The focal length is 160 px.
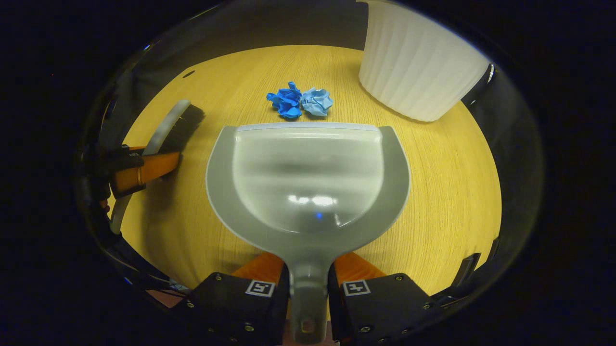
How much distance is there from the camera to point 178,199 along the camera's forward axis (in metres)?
0.15

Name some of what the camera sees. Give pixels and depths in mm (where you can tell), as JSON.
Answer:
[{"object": "white bin", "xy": [418, 67]}, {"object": "dustpan", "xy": [308, 178], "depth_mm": 158}]

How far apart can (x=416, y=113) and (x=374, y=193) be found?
0.17 meters

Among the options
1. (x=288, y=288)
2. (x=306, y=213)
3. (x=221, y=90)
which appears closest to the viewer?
(x=288, y=288)

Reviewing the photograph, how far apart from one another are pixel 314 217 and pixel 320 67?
32.8 centimetres

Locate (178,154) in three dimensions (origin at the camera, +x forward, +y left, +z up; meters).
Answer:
(0.169, 0.197, 0.038)

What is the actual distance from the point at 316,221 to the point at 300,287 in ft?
0.25

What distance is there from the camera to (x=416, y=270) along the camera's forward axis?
0.12 metres

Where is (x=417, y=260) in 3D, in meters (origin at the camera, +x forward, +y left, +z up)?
(0.130, -0.136, -0.120)

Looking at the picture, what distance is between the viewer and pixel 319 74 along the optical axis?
240mm

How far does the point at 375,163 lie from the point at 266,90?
22.0 cm

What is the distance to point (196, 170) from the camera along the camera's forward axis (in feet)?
0.55

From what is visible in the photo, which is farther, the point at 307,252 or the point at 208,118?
the point at 208,118

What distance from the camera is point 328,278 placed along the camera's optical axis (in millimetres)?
82

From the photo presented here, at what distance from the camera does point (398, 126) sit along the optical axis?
0.654 ft

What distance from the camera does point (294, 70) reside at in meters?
0.24

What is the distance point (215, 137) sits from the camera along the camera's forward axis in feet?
0.61

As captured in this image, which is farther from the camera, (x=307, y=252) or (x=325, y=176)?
(x=325, y=176)
